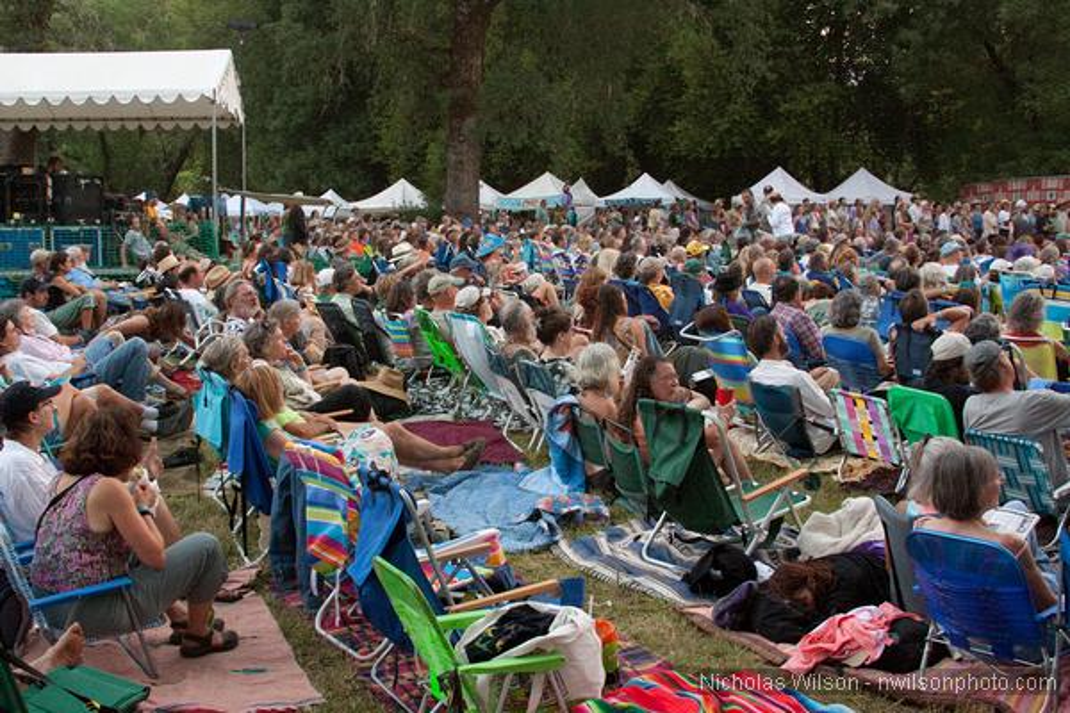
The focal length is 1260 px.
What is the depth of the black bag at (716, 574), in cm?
587.5
